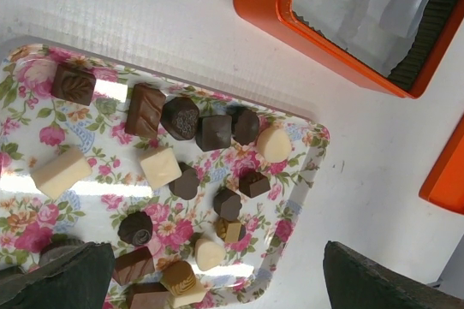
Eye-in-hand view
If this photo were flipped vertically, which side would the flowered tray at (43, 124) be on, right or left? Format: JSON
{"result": "left"}
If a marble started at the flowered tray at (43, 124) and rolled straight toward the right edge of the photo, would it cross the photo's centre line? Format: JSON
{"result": "yes"}
